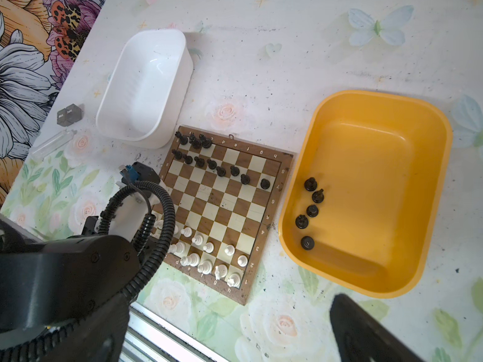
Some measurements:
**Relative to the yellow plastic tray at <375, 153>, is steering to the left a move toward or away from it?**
away from

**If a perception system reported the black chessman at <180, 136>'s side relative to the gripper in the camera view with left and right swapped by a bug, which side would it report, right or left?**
right

